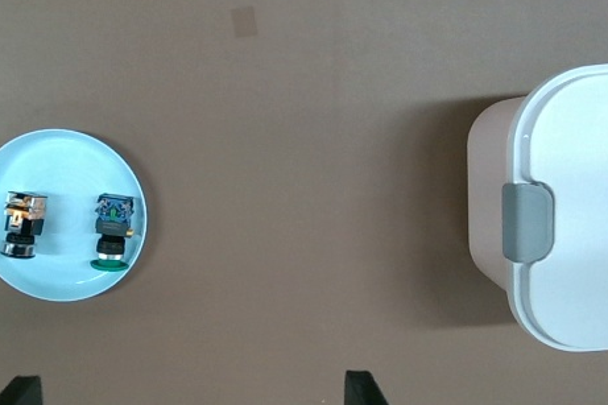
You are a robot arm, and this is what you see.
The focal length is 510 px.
### Holding the gripper in place, would the orange switch at pixel (24, 223) need a rightward shift to come in line with it? Reply YES or NO.
YES.

### When the plate at pixel (62, 153) is moved to the green-capped switch at pixel (115, 231), is the motion up or down in the image?
Down.

### Is the gripper on the left-hand side of the plate at pixel (62, 153)? Reply YES or NO.
NO.

